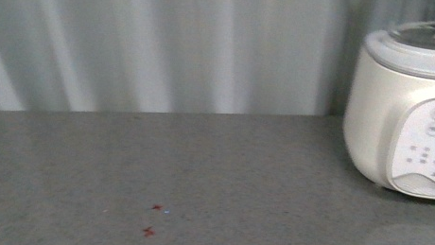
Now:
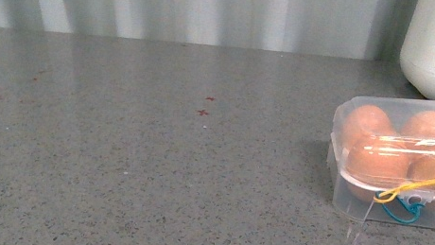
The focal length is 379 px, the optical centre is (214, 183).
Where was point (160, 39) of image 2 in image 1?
[113, 109]
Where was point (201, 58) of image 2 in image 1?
[153, 135]
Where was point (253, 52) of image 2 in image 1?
[206, 118]
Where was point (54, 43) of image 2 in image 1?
[5, 130]
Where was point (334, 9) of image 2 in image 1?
[280, 72]
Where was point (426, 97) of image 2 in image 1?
[368, 175]
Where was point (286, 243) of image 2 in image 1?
out of view
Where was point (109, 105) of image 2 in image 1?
[57, 232]
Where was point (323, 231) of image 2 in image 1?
out of view
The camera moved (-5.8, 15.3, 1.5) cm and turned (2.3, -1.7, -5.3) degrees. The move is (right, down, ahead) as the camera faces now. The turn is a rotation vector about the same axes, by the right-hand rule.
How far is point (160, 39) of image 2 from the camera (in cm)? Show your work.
Same point in image 1: (113, 109)
Lens distortion: small
Corrected for the turn = (113, 109) rotated by (-2.3, 1.7, 5.3) degrees = (132, 117)
Disparity in y = 117 − 39 = 78 px
Pixels from centre = 117 − 183 = -66 px
Depth = (focal length × move down − pixels from centre × move ahead) / disparity = (379 × 15.3 − (-66) × 1.5) / 78 = (5798.7 − (-99)) / 78 = 5897.7 / 78 = 75.6 cm
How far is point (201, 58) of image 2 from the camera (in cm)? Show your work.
Same point in image 1: (153, 135)
Lens distortion: small
Corrected for the turn = (153, 135) rotated by (-2.3, 1.7, 5.3) degrees = (169, 146)
Disparity in y = 146 − 58 = 88 px
Pixels from centre = 146 − 183 = -37 px
Depth = (focal length × move down − pixels from centre × move ahead) / disparity = (379 × 15.3 − (-37) × 1.5) / 88 = (5798.7 − (-55.5)) / 88 = 5854.2 / 88 = 66.5 cm
